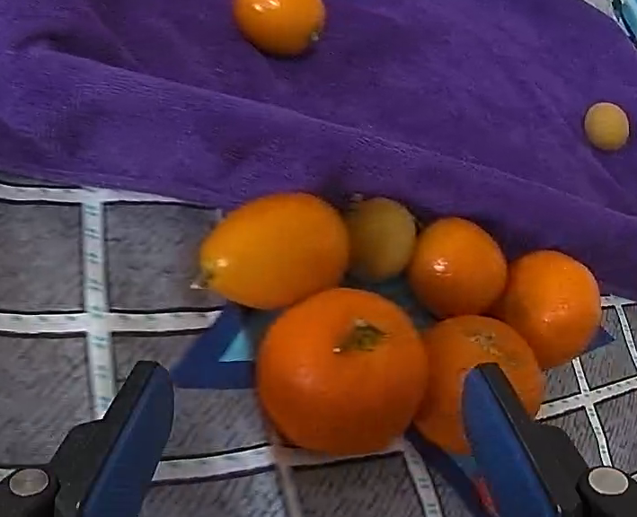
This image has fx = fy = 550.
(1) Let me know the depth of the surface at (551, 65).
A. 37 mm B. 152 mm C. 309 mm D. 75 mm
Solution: C.
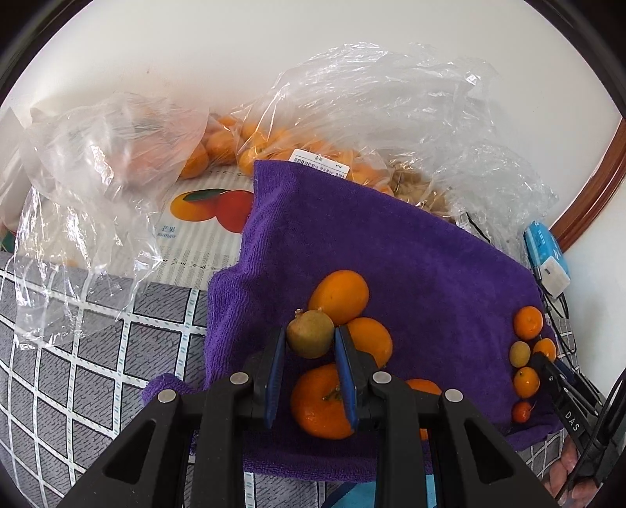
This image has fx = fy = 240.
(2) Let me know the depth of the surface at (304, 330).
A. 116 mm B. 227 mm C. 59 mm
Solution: A.
